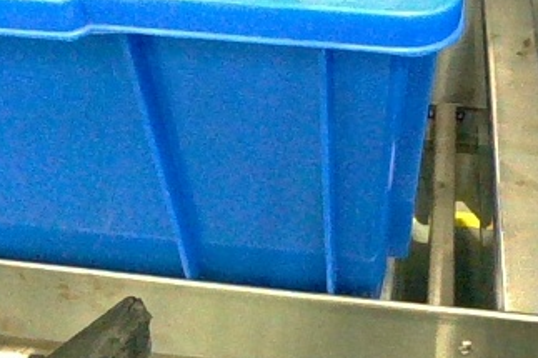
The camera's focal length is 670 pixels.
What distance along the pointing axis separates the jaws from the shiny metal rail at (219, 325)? Roughly 5.2 in ahead of the tips.
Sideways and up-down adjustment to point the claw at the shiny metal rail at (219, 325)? Correction is 2.6 in left and 4.9 in down.
